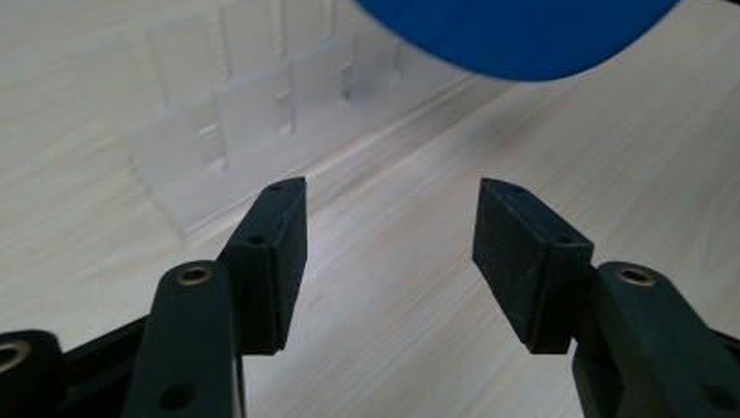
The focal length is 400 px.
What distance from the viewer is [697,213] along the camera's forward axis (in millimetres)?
218

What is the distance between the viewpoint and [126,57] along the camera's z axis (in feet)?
0.62

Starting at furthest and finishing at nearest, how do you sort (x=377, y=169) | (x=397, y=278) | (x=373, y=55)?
(x=377, y=169) > (x=373, y=55) > (x=397, y=278)

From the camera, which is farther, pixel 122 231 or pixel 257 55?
pixel 257 55

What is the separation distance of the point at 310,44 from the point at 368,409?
0.22m

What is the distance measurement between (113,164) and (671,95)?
37.8 centimetres

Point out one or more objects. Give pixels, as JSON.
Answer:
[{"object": "clear rack", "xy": [246, 120]}]

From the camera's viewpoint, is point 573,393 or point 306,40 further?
point 306,40

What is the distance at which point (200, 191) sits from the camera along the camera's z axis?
0.18 m

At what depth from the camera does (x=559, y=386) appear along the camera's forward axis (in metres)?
0.16

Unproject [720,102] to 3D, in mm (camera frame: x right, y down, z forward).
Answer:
(253, -77, 284)

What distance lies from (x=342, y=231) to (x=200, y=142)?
0.08 meters

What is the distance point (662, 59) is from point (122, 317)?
1.350ft

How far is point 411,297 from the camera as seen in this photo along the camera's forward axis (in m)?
0.18

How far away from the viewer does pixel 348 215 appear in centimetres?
21.0

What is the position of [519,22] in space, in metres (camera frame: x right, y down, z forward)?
(0.067, -0.084, 0.178)

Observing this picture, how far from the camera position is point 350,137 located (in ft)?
0.79

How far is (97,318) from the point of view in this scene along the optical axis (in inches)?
6.68
